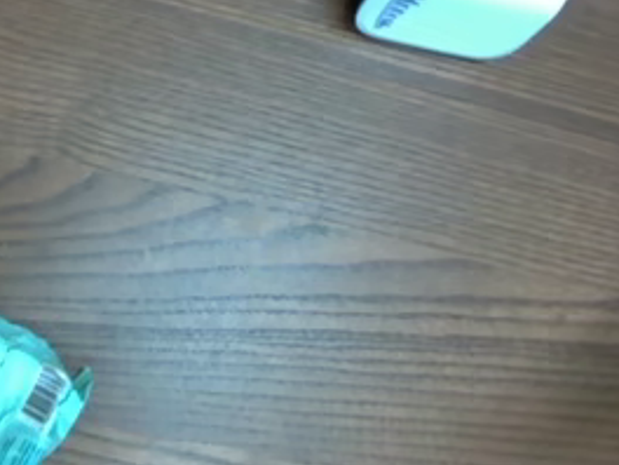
[request] So which is further, the spot at [169, 55] or the spot at [512, 160]?
[reply] the spot at [512, 160]
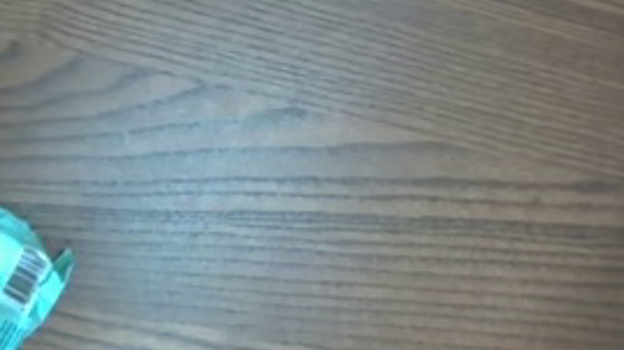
[request] So which is further, the spot at [35, 5] or the spot at [425, 207]?
[reply] the spot at [425, 207]
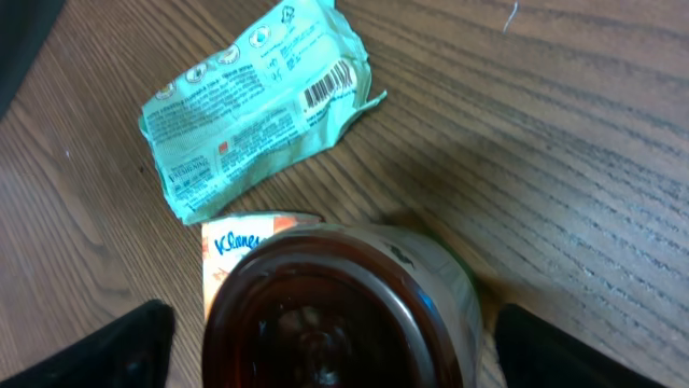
[request] So which is further, the spot at [356, 152] or the spot at [215, 313]?
[reply] the spot at [356, 152]
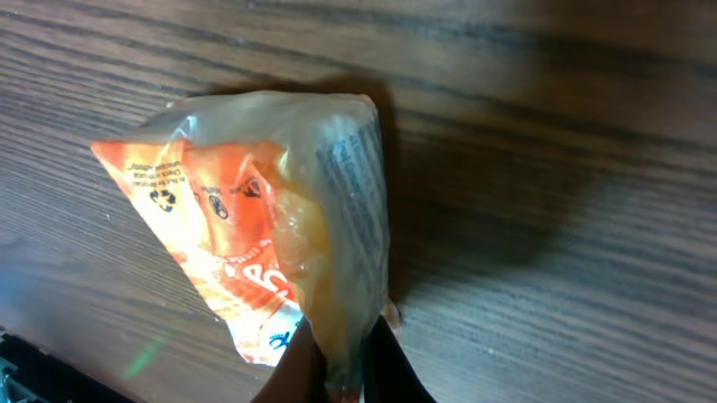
[request] So which is further, the spot at [385, 278] or the spot at [486, 385]?
[reply] the spot at [486, 385]
